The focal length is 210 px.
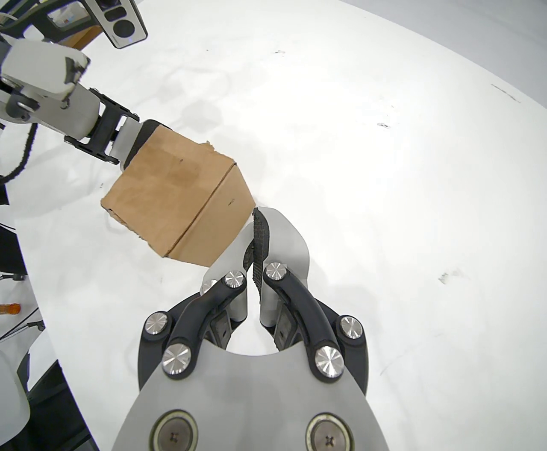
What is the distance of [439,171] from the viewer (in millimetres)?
183

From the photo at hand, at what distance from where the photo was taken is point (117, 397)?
19.3 centimetres

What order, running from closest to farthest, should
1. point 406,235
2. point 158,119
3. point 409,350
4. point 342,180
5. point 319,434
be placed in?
point 319,434
point 409,350
point 406,235
point 342,180
point 158,119

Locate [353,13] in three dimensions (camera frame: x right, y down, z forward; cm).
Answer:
(13.2, -29.0, 25.6)

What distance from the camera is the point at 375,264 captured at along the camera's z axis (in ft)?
0.577

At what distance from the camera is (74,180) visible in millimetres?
284

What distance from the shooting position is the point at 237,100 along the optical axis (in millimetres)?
258

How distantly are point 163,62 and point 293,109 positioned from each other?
0.769 ft

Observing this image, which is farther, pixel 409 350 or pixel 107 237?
pixel 107 237

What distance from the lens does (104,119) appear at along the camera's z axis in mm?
163

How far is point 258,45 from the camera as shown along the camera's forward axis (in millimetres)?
276

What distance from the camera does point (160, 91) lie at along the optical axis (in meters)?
0.293

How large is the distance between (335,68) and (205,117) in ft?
0.568

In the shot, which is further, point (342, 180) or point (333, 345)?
point (342, 180)

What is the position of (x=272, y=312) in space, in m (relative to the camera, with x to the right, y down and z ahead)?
(0.005, 0.035, 0.082)

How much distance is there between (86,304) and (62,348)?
58 millimetres

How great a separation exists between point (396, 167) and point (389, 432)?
0.728ft

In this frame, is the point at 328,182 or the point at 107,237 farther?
the point at 107,237

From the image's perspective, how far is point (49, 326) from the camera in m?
0.234

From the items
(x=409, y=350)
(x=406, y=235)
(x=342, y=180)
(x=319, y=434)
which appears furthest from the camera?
(x=342, y=180)

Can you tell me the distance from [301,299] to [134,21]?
0.820 ft

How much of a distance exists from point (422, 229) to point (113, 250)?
0.319 metres

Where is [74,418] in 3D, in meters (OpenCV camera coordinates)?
(-0.485, 0.518, 0.509)
